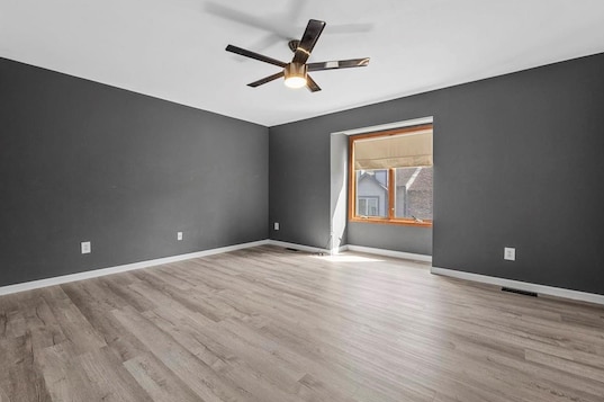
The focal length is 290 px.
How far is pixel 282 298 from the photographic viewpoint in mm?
2806

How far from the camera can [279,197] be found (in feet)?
18.3

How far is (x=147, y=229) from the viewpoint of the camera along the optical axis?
378 cm

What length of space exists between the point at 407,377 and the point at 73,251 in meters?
3.53

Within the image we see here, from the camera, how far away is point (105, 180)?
3.35 meters

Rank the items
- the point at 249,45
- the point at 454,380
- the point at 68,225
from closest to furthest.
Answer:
the point at 454,380 < the point at 249,45 < the point at 68,225

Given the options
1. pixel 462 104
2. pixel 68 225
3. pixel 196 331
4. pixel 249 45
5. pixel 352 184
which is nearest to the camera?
pixel 196 331

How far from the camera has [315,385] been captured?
159 cm

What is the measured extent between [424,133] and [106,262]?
15.5ft

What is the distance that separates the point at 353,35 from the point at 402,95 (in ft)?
6.04

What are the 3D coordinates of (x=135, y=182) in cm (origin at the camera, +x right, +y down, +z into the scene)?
(-223, -24, 364)

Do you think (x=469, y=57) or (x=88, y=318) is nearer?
(x=88, y=318)

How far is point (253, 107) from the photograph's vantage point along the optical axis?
445cm

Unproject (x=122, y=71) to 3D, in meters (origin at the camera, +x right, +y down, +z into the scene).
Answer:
(-2.01, -1.44, 3.00)

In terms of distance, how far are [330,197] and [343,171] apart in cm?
60

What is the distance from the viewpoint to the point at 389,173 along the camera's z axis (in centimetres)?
485

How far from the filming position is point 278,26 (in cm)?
228

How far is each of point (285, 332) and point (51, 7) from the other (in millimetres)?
2942

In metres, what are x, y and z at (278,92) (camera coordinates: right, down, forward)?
(-0.33, -1.45, 3.80)

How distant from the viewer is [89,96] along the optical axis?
3199 mm

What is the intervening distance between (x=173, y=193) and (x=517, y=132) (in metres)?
4.38

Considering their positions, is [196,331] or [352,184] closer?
[196,331]

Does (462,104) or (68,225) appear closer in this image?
(68,225)
